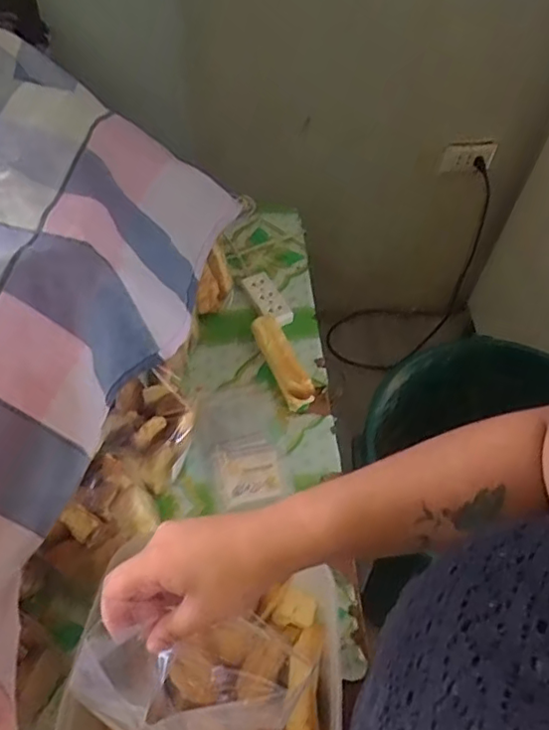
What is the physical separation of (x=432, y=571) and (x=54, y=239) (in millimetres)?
397

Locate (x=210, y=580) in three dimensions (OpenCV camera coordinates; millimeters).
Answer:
(-37, 123, 346)

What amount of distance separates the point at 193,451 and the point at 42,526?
0.31 metres

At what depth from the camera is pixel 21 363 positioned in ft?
1.61

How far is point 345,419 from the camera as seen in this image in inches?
56.65

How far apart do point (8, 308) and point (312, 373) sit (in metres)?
0.50

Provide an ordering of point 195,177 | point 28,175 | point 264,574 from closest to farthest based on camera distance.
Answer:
point 264,574
point 28,175
point 195,177

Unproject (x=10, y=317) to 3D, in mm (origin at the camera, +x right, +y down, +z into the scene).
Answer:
(-209, -38, 481)

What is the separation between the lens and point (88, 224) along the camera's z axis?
0.54 metres

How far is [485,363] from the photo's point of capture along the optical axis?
3.402ft

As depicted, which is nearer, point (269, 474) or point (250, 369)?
point (269, 474)

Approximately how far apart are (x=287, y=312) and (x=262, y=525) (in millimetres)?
593

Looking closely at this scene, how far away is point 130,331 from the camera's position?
593mm

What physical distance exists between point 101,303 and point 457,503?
13.98 inches

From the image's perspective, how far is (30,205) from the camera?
527 millimetres

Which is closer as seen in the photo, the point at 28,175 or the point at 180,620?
the point at 180,620

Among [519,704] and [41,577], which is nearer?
[519,704]

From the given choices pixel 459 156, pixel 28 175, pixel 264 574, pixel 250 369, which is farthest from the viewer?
pixel 459 156

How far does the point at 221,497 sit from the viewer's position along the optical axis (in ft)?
2.60

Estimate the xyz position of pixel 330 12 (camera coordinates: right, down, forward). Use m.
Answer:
(0.074, -0.467, 0.795)

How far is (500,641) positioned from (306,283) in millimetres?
771

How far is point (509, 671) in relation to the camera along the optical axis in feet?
0.70

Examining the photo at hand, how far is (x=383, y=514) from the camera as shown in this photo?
366 mm
